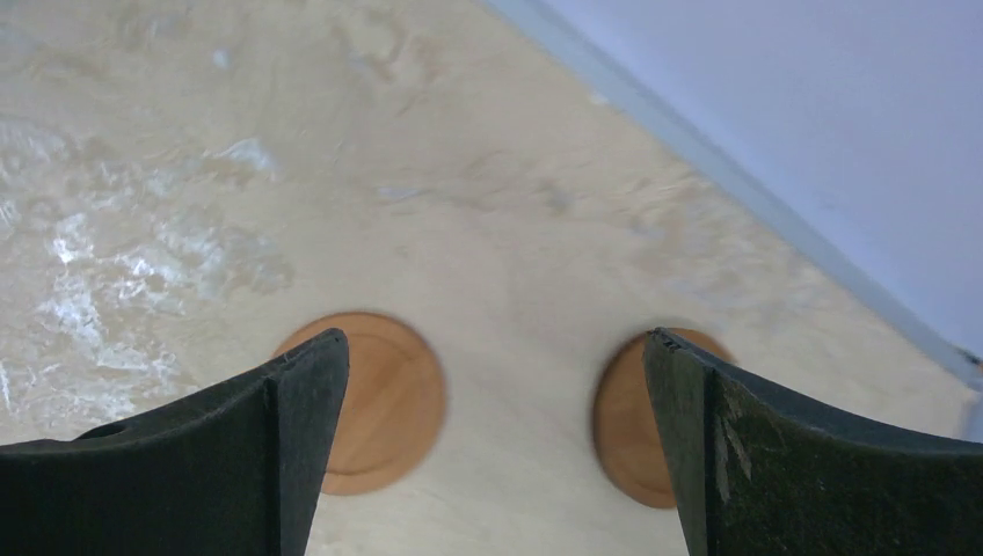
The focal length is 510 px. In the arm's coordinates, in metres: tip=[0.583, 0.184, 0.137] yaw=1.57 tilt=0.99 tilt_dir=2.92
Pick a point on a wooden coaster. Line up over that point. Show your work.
Wooden coaster: at (391, 419)
Spot straight below the gripper: (424, 328)
Offset right in the picture ~ -0.017 m
Offset up in the picture ~ -0.046 m
Picture right, in the arm's axes = (cos(yaw), sin(yaw)) = (cos(1.57), sin(1.57)) = (0.001, 1.000)
Picture up, in the arm's axes = (-sin(yaw), cos(yaw)) = (-1.000, 0.001)
Move = offset right * picture right + offset up * picture up = -0.017 * (0.001, 1.000) + (-0.046) * (-1.000, 0.001) = (0.046, -0.017) m
Target = tip + move = (0.583, 0.184) + (0.046, -0.017) = (0.629, 0.167) m
Length of the move = sqrt(0.046**2 + (-0.017)**2) = 0.049 m
Lined up already (within 0.02 m)? 0.049 >= 0.02, so no
